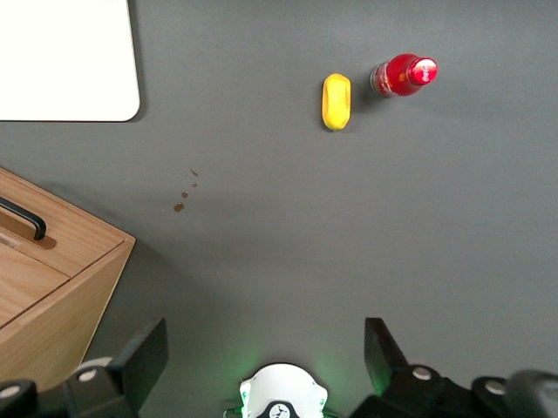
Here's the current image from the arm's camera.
Q1. How much distance lies between the spot at pixel <425, 254> and the cream-white tray at <65, 61>, point to point in millimetres? Just the number.
A1. 699

Q2. Based on this photo, what's the distance between the wooden drawer box at <44, 262> and the coke bottle at <403, 74> in millimetres? Just the number.
A2. 529

Q3. the depth at the wooden drawer box at <44, 262> in millimetres? Just the number.
A3. 461

Q4. closer to camera: the cream-white tray at <65, 61> or the coke bottle at <403, 74>?
A4. coke bottle

Q5. Please determine how far apart the spot at pixel <165, 76> and the spot at pixel <367, 304> are. (in millimetres) Just the number.
A5. 548

